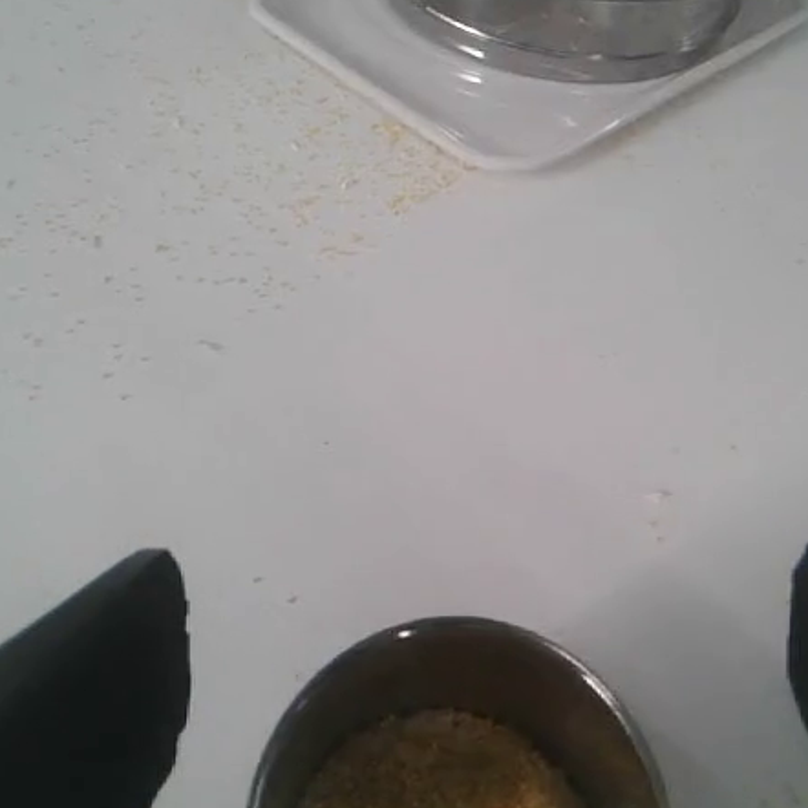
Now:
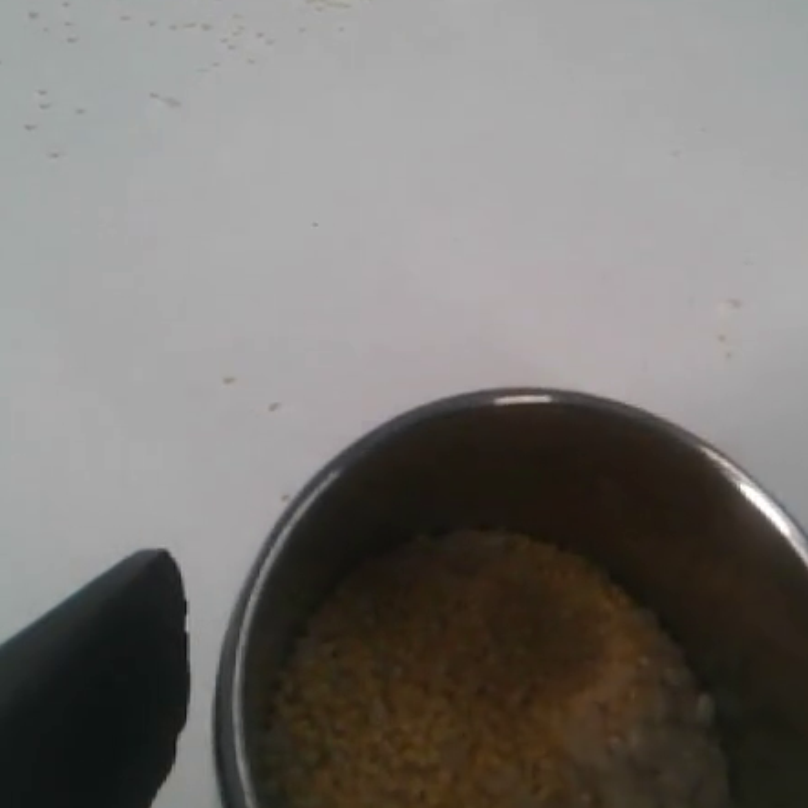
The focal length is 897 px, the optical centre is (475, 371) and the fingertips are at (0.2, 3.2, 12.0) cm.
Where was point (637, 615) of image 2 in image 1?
[550, 774]
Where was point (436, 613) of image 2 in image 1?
[397, 779]
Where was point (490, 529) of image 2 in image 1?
[442, 709]
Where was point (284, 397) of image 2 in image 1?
[299, 590]
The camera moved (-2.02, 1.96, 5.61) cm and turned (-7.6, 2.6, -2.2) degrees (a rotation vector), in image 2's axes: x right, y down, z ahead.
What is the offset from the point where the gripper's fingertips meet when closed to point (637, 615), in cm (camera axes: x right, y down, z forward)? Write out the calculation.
Same point in image 1: (550, 774)
Lens distortion: small
Without the rotation = (550, 774) rotated by (7.6, -2.6, 2.2) degrees = (494, 639)
Disparity in x = 494 − 637 = -143 px
Pixels from centre = 494 − 475 = 19 px
Depth = (focal length × move right − pixels from centre × move ahead) / disparity = (897 × (-2.02) − 19 × 5.61) / (-143) = (-1811.94 − 106.59) / (-143) = -1918.53 / (-143) = 13.4 cm
Right of the camera = (x − centre x) × depth / focal length = (637 − 475) × 13.4 / 897 = 2.4 cm
Down from the camera = (y − centre y) × depth / focal length = (615 − 371) × 13.4 / 897 = 3.6 cm
From the fingertips = (right, down, depth) − fingertips = (2.4, 3.6, 13.4) − (0.2, 3.2, 12.0) = (2.2, 0.4, 1.4) cm
Between the fingers? maybe
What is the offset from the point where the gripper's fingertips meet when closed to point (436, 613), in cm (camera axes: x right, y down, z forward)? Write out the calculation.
Same point in image 1: (397, 779)
Lens distortion: small
Without the rotation = (397, 779) rotated by (7.6, -2.6, 2.2) degrees = (348, 641)
Disparity in x = 348 − 436 = -88 px
Pixels from centre = 348 − 475 = -127 px
Depth = (focal length × move right − pixels from centre × move ahead) / disparity = (897 × (-2.02) − (-127) × 5.61) / (-88) = (-1811.94 − (-712.47)) / (-88) = -1099.47 / (-88) = 12.5 cm
Right of the camera = (x − centre x) × depth / focal length = (436 − 475) × 12.5 / 897 = -0.5 cm
Down from the camera = (y − centre y) × depth / focal length = (613 − 371) × 12.5 / 897 = 3.4 cm
From the fingertips = (right, down, depth) − fingertips = (-0.5, 3.4, 12.5) − (0.2, 3.2, 12.0) = (-0.7, 0.2, 0.5) cm
Between the fingers? yes
